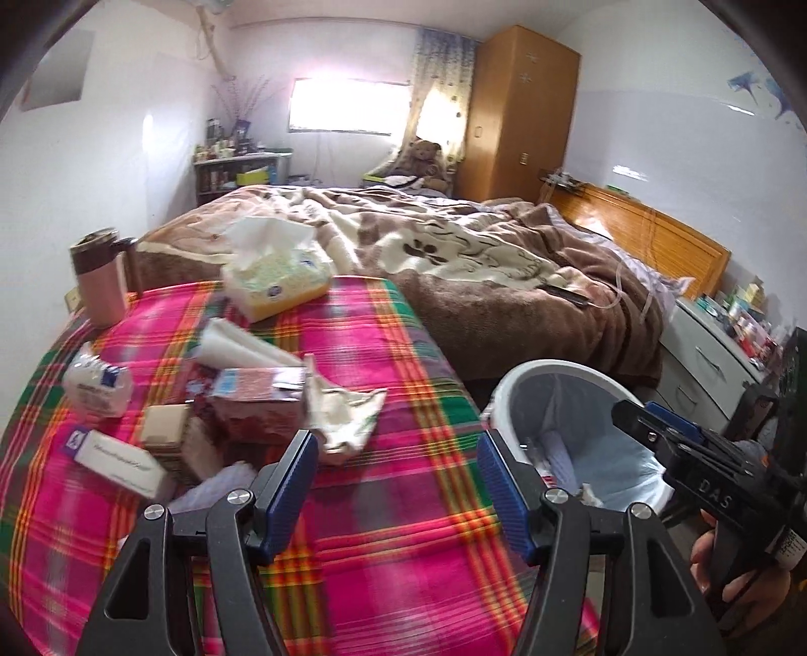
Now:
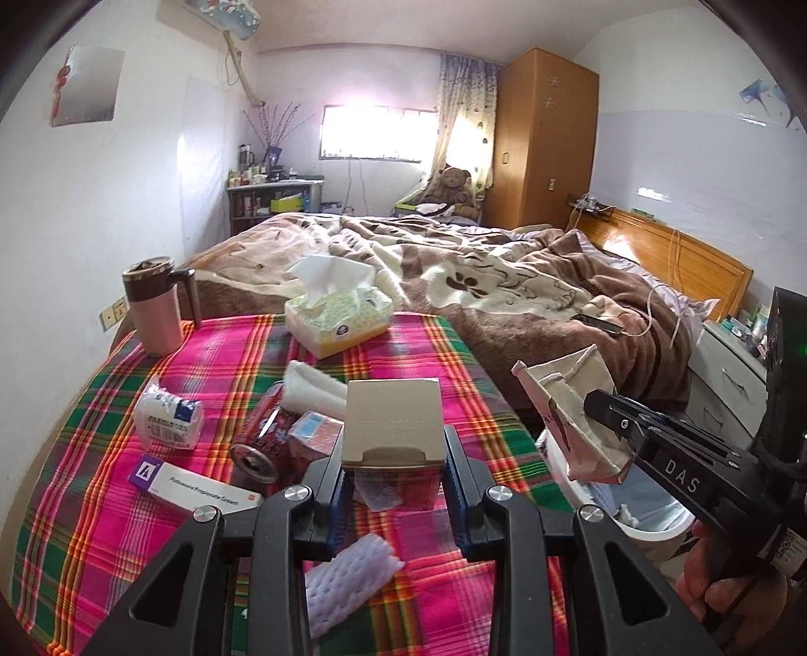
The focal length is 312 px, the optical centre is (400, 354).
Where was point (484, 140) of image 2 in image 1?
[458, 114]
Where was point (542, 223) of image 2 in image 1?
[513, 197]
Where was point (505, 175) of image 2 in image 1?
[477, 149]
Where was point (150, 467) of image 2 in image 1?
[79, 436]
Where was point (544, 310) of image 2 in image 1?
[506, 278]
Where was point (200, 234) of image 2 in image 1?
[166, 211]
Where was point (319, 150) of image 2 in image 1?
[288, 123]
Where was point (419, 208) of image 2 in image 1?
[387, 180]
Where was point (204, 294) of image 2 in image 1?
[156, 266]
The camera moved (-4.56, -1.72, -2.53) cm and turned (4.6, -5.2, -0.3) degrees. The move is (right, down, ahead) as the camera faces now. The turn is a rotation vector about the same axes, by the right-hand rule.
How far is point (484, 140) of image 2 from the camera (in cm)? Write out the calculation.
Match in image 1: (458, 114)
Lens distortion: too large to triangulate
Estimated depth ≈ 212.9 cm
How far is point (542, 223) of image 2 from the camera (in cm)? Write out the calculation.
Match in image 1: (513, 197)
Lens distortion: too large to triangulate
Estimated depth ≈ 187.8 cm
